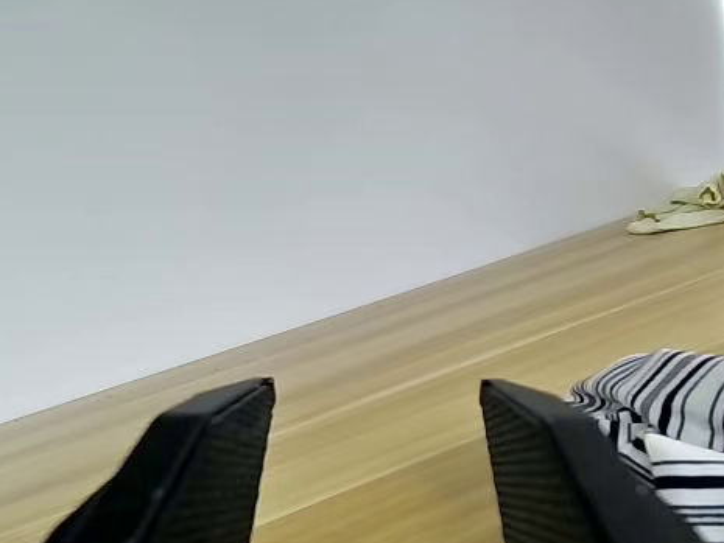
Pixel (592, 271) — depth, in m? The camera is 0.531m from pixel (592, 271).
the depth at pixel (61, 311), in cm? Approximately 54.3cm.
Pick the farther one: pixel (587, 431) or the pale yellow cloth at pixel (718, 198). The pale yellow cloth at pixel (718, 198), by depth.
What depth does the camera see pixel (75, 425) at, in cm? Maybe 46.4cm.
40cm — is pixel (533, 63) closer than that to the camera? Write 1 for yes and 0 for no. 0
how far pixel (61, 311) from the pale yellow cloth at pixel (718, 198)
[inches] Somewhere around 34.4in.
